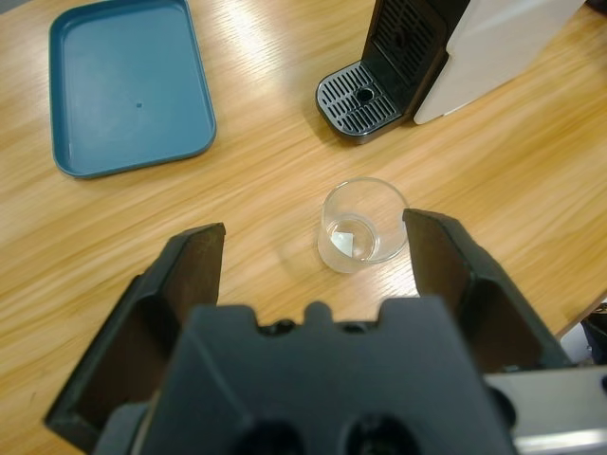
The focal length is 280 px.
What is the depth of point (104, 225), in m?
0.287
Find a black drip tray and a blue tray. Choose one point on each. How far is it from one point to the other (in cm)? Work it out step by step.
Black drip tray: pixel (353, 101), depth ≈ 31.2 cm
Blue tray: pixel (131, 108), depth ≈ 31.6 cm
Gap in the image plane ≈ 25.0 cm
Depth gap = 31.6 − 31.2 = 0.4 cm
Distance = √(gap in the image plane² + depth gap²) = √(25.0² + 0.4²) = 25.0 cm
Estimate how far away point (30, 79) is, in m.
0.320
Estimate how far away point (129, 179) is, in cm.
29.9
